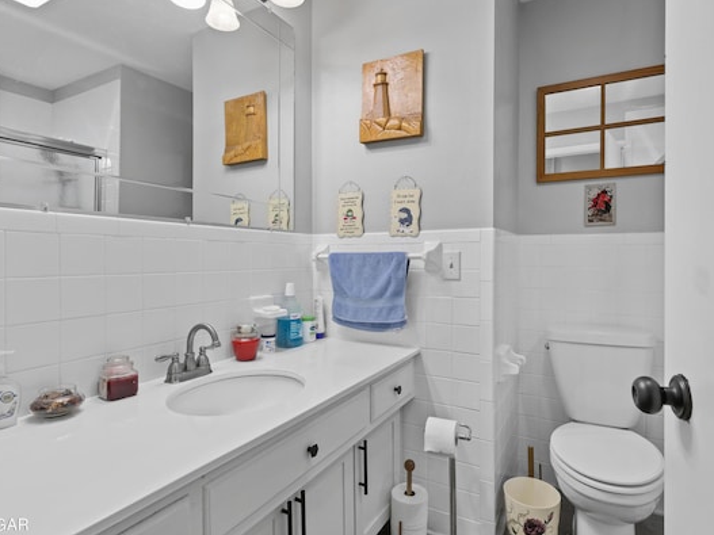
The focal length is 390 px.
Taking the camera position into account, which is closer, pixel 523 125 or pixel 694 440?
pixel 694 440

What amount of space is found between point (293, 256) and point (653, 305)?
161 centimetres

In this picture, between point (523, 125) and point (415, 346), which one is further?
point (523, 125)

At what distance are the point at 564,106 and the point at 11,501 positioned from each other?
2.34 metres

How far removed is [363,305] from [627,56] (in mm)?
1673

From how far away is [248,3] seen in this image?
1.58 metres

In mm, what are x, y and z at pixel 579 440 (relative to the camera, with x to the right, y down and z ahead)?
(869, 677, 1536)

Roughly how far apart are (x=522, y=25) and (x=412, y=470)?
2186 millimetres

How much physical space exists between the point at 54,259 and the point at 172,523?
0.69 meters

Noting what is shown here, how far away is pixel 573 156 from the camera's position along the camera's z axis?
190 cm

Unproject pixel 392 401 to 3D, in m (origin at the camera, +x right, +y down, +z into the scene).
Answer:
(0.13, 0.48, 1.42)

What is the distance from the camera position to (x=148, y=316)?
1165 millimetres

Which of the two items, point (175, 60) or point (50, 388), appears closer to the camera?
point (50, 388)

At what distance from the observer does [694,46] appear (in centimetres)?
52

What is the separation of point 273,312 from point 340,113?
97cm

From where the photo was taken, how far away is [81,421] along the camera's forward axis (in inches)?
35.0

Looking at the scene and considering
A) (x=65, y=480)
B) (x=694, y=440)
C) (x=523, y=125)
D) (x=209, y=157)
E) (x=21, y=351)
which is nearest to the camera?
(x=694, y=440)

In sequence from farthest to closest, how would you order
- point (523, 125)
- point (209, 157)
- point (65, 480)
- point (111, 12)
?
point (523, 125), point (209, 157), point (111, 12), point (65, 480)

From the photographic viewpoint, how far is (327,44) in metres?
1.85

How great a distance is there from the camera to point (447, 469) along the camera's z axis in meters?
1.58

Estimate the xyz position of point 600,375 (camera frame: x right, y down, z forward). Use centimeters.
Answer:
(106, 47, 171)

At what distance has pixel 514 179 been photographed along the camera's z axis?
190 cm

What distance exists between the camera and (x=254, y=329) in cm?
145
